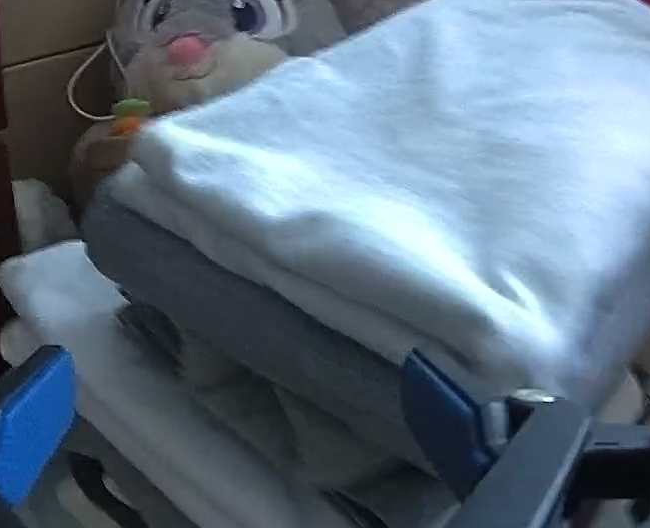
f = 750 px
Q: Find the distance between point 527,320 and the camera. (Unit: centimetres) Number only.
A: 21.1
Q: Which lies at a shorter distance from the camera: point 347,342 or point 550,351?
A: point 550,351
Q: Which object has the greater depth, point 138,252 or point 249,63?
A: point 249,63
Q: Depth estimate for point 28,118, please. (Unit: centimetres) Number only.
A: 69.1
Q: From this vantage point, how far off is point 321,25? (Unit: centimetres) Number only.
A: 64.4
